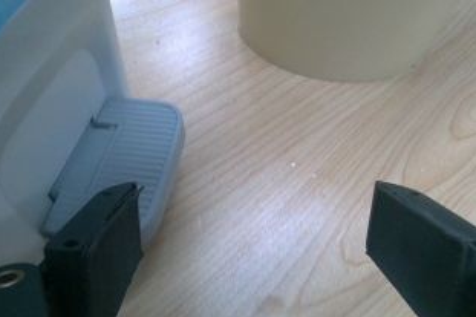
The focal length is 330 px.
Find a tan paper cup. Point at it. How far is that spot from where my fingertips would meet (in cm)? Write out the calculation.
Where the fingertips would meet: at (249, 202), depth ≈ 11.2 cm
Tan paper cup: at (334, 40), depth ≈ 18.1 cm
Forward = object depth - fingertip depth = 18.1 - 11.2 = 6.9 cm
Right of the fingertips ≈ 5.4 cm
Down from the fingertips ≈ -8.5 cm
Distance = sqrt(forward^2 + right^2 + down^2) = sqrt(6.9^2 + 5.4^2 + (-8.5)^2) = 12.2 cm
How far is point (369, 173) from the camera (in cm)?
16.4
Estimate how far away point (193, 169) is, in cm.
16.4
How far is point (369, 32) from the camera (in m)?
0.175
